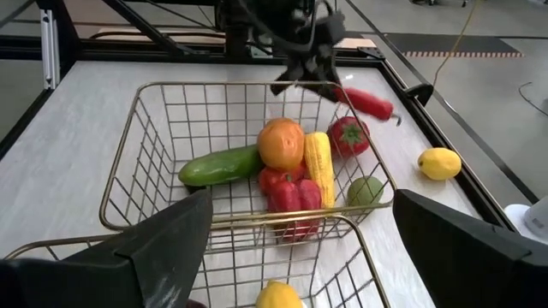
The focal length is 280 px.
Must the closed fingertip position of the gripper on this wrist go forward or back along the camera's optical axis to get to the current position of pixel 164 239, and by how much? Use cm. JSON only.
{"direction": "back", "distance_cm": 3.8}

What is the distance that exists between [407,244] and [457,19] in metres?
4.84

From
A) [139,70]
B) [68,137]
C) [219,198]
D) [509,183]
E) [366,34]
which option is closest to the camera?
[219,198]

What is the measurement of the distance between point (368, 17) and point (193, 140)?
373.9 centimetres

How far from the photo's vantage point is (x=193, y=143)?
0.47 metres

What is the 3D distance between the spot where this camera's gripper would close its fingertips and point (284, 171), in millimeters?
261

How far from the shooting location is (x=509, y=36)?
3.51 m

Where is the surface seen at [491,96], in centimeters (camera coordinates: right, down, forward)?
(189.5, -52.7, 244.2)

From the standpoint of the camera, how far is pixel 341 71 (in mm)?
695

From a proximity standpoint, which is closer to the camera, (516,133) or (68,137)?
(68,137)

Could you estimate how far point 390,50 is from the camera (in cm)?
287.0

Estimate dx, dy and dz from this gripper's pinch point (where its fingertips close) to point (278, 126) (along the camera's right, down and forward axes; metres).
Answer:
(-0.009, -0.058, 0.265)

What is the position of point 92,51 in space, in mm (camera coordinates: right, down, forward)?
(-415, -233, 619)

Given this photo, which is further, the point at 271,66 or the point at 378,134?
the point at 271,66

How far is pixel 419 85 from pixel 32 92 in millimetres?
780

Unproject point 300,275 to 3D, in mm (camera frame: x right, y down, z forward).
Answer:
(27, 142, 331)

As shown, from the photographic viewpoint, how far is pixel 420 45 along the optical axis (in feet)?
9.99

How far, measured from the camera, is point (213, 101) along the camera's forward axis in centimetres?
55.2

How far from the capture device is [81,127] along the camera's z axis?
47.0 centimetres

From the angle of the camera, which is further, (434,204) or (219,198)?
(219,198)

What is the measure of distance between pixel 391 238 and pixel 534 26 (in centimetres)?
520.2

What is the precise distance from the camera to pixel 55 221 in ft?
1.15

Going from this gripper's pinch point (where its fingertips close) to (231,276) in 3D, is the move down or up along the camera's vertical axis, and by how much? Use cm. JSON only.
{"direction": "down", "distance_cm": 12.3}

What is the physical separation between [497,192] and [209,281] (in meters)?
1.94

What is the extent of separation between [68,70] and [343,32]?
1.857 ft

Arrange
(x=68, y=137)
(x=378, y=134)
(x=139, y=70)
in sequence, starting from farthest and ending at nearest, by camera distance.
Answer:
1. (x=139, y=70)
2. (x=378, y=134)
3. (x=68, y=137)

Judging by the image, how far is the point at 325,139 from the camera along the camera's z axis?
0.40 m
